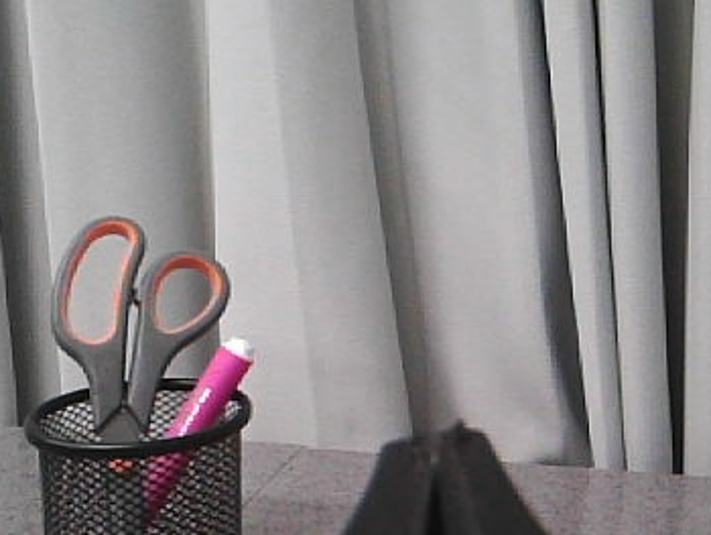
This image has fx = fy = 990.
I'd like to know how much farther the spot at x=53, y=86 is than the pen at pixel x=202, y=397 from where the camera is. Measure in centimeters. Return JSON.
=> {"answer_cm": 22.6}
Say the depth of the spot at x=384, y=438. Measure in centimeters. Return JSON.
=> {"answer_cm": 65.9}
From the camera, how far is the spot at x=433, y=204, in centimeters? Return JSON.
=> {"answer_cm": 65.2}
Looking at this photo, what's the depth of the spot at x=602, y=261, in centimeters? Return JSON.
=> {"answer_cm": 61.0}
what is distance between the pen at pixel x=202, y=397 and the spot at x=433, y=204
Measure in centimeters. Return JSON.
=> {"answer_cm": 26.2}
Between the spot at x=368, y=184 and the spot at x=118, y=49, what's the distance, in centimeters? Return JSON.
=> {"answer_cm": 18.8}
